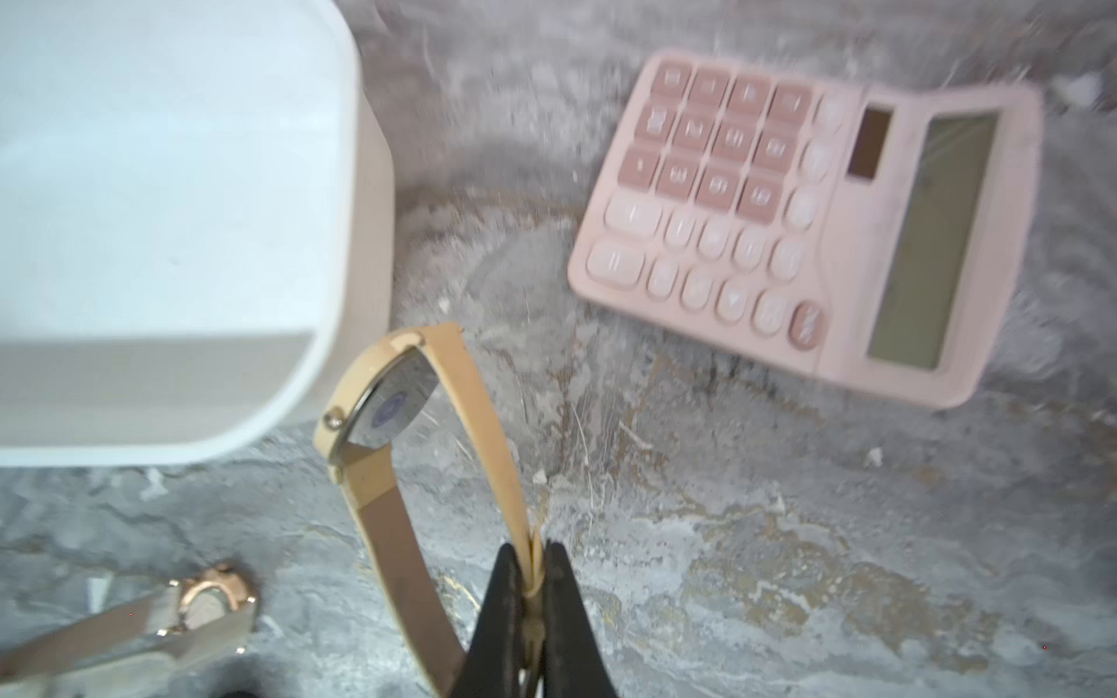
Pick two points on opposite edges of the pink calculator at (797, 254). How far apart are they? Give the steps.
Physical span ≈ 12.1 cm
Edge pixels: (769, 364), (841, 82)
Span in pixels = √((841 − 769)² + (364 − 82)²) = 291 px
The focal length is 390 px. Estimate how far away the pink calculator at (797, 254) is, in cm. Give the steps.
Depth = focal length × physical span / span in pixels = 390 × 12.1 / 291 = 16.2 cm
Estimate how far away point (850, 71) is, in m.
0.19
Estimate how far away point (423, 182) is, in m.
0.20
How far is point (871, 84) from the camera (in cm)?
19.3
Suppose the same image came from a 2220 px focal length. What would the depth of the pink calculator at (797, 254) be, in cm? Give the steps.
Depth = focal length × physical span / span in pixels = 2220 × 12.1 / 291 = 92.3 cm
